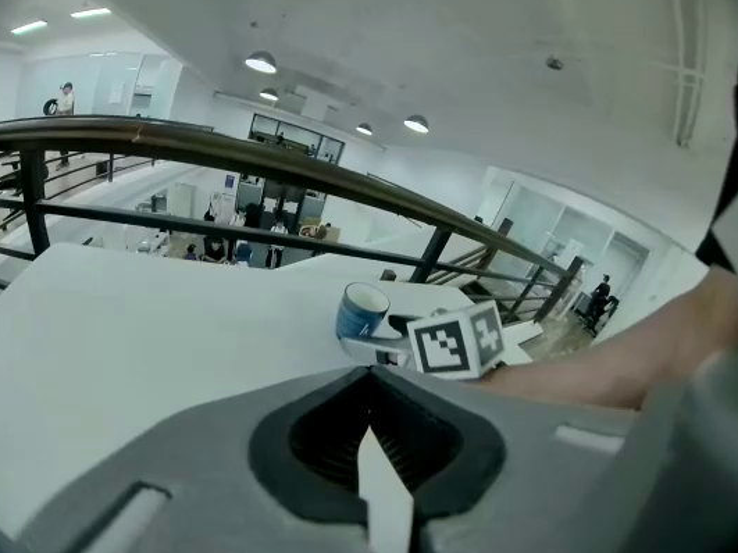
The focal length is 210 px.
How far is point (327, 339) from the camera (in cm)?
36.1
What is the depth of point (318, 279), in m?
0.515
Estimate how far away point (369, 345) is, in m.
0.272
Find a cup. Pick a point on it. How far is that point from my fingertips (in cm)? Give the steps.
Where the fingertips would meet: pixel (384, 364), depth ≈ 11.0 cm
Cup: pixel (364, 304), depth ≈ 34.3 cm
Forward = object depth − fingertip depth = 34.3 − 11.0 = 23.3 cm
Right of the fingertips ≈ -1.6 cm
Down from the fingertips ≈ 0.9 cm
Straight-line distance = √(forward² + right² + down²) = √(23.3² + (-1.6)² + 0.9²) = 23.4 cm
